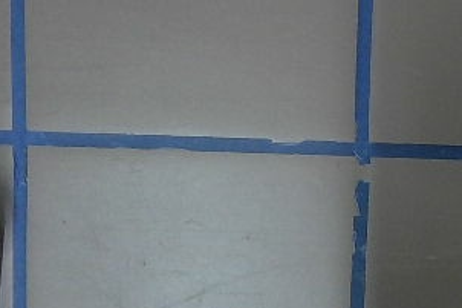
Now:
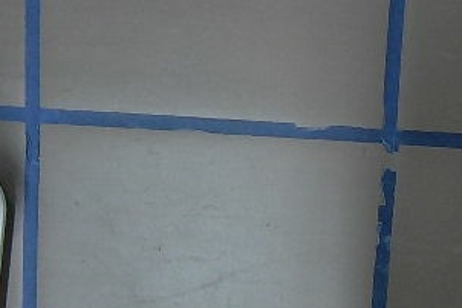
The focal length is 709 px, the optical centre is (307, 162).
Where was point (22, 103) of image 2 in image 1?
[9, 127]
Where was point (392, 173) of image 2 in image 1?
[365, 185]
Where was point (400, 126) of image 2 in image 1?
[371, 139]
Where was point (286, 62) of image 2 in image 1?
[261, 81]
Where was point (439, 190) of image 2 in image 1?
[412, 200]
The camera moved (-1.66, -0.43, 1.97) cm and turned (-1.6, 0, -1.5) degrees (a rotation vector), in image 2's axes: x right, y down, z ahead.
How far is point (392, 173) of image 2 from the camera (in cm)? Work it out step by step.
In image 1: (365, 185)
Lens distortion: small
With the camera's turn undone = (365, 185) rotated by (1.6, 0, 1.5) degrees = (365, 167)
Shift in x = 365 - 392 = -27 px
Pixels from centre = 365 - 307 = 58 px
Depth = (focal length * move right - pixels from centre * move ahead) / shift = (709 * (-1.66) - 58 * 1.97) / (-27) = (-1176.94 - 114.26) / (-27) = -1291.2 / (-27) = 47.8 cm
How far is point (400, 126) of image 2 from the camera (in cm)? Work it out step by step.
In image 1: (371, 139)
Lens distortion: small
With the camera's turn undone = (371, 139) rotated by (1.6, 0, 1.5) degrees = (372, 121)
Shift in x = 372 - 400 = -28 px
Pixels from centre = 372 - 307 = 65 px
Depth = (focal length * move right - pixels from centre * move ahead) / shift = (709 * (-1.66) - 65 * 1.97) / (-28) = (-1176.94 - 128.05) / (-28) = -1304.99 / (-28) = 46.6 cm
